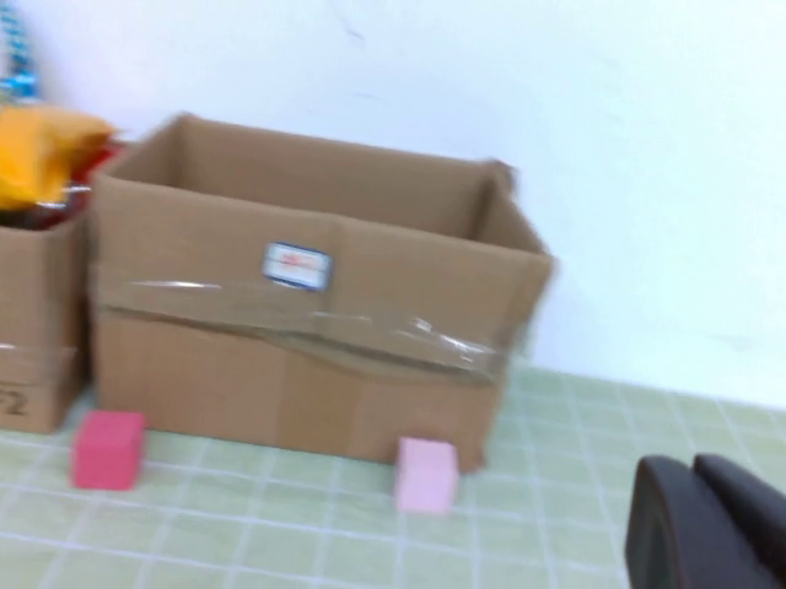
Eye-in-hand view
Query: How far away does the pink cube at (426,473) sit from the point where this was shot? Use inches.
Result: 19.9 in, roughly.
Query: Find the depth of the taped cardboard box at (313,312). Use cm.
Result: The camera is 48.3 cm from the taped cardboard box at (313,312).
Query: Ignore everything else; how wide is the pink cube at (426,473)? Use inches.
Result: 1.6 in or so.
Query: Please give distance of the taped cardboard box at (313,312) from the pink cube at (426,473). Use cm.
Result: They're about 13.4 cm apart.
